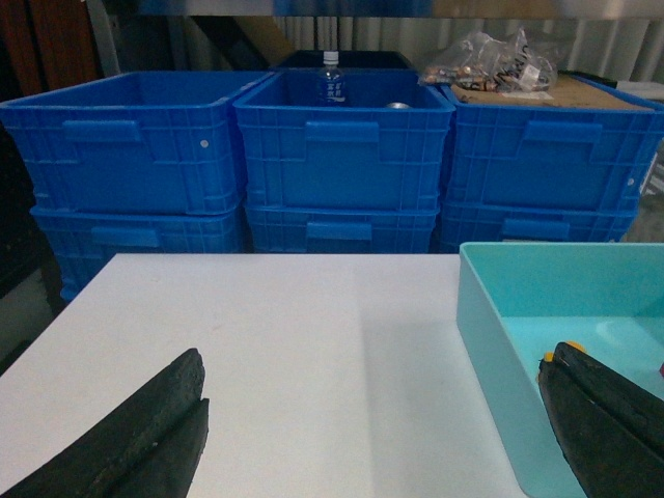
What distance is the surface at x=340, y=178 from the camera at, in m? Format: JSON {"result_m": 0.633}
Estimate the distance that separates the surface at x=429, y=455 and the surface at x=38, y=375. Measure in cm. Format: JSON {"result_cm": 39.4}
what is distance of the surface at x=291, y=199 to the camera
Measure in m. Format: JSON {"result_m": 0.656}
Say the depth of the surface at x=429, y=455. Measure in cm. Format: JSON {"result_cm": 34.9}
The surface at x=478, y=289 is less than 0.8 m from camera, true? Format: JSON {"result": true}
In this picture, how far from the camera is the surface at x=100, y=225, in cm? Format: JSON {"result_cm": 63.7}
